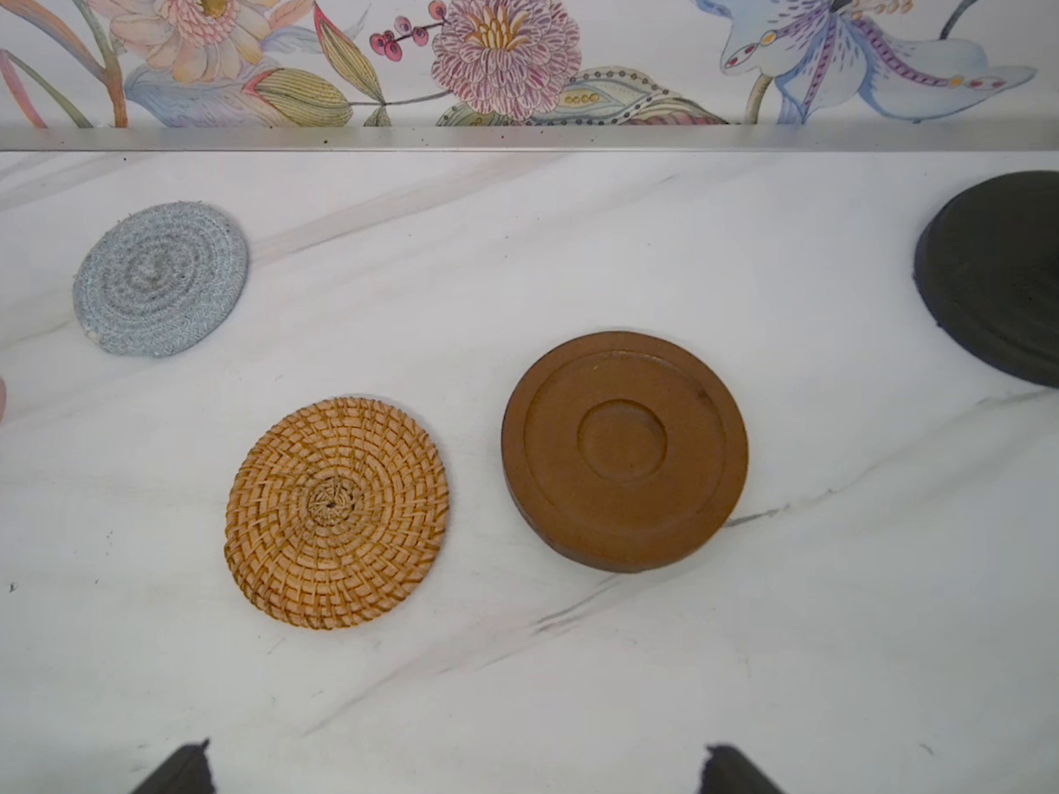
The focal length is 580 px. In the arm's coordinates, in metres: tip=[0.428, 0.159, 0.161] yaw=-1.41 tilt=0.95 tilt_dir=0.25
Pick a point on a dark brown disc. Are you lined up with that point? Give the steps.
Dark brown disc: pixel (623, 452)
Where the gripper would land if lowered straight down: (500, 787)
Offset right in the picture ≈ 0.060 m
Offset up in the picture ≈ 0.128 m
Picture right, in the arm's axes = (cos(yaw), sin(yaw)) = (cos(-1.41), sin(-1.41)) = (0.160, -0.987)
Picture up, in the arm's axes = (-sin(yaw), cos(yaw)) = (0.987, 0.160)
Move = offset right × picture right + offset up × picture up = 0.060 × (0.160, -0.987) + 0.128 × (0.987, 0.160) = (0.136, -0.039) m
New position = tip + move = (0.428, 0.159) + (0.136, -0.039) = (0.564, 0.120) m
Distance to move = √(0.136² + (-0.039)²) = 0.141 m
Lined up (within 0.02 m)? 0.141 ≥ 0.02, so no
